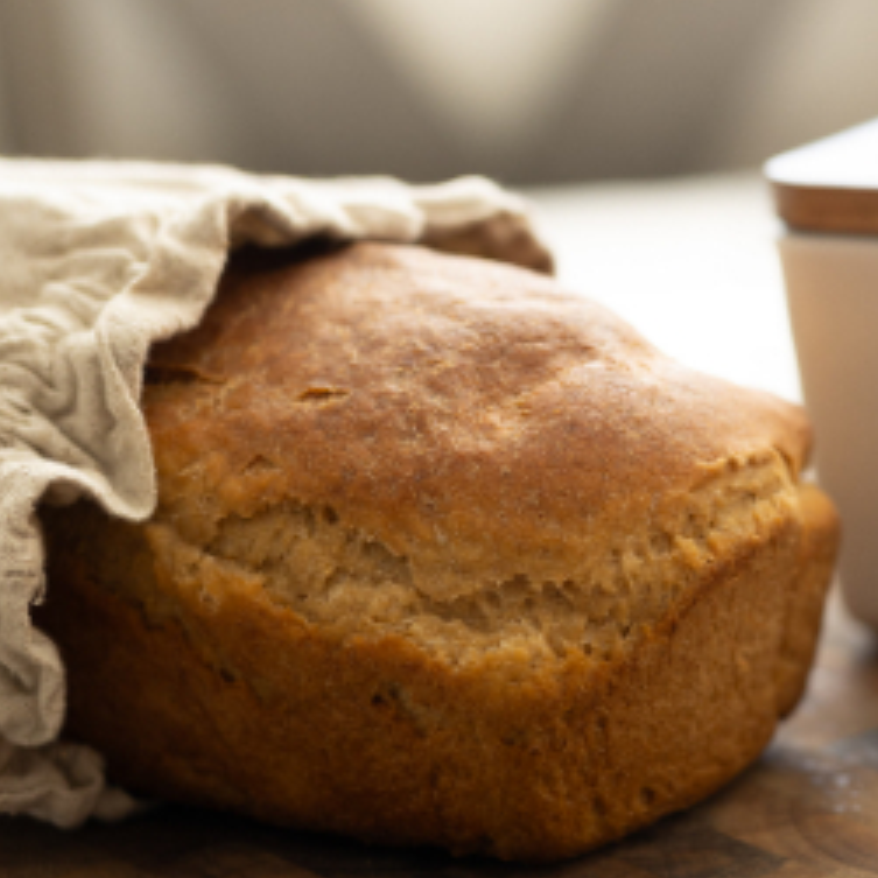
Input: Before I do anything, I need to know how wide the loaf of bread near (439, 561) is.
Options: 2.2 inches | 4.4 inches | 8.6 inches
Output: 4.4 inches
